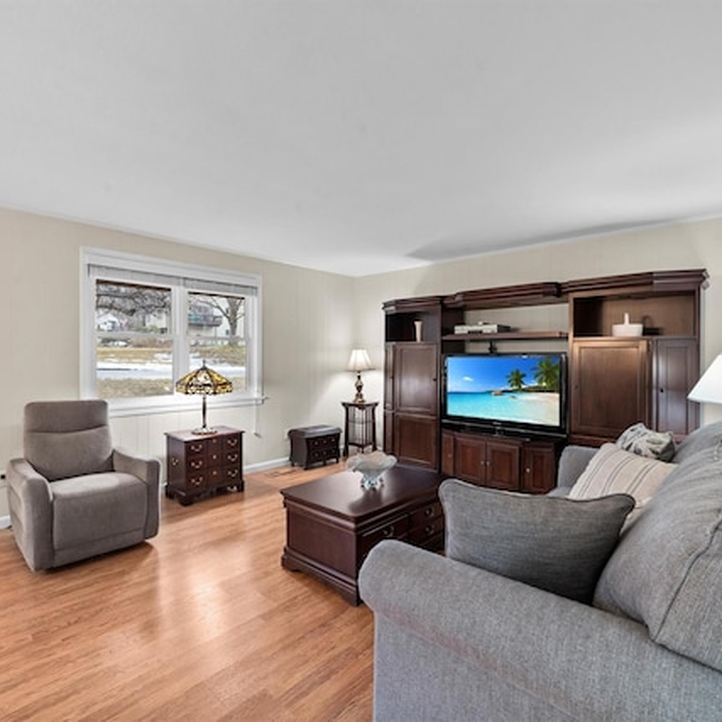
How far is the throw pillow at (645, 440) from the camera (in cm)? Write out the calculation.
Endpoints: (622, 433), (674, 451)
Actual span ≈ 26.6 cm
Apparent span = √((674 − 622)² + (451 − 433)²) = 55 px
Focal length ≈ 460 px
Depth = focal length × actual span / apparent span = 460 × 26.6 / 55 = 222.5 cm
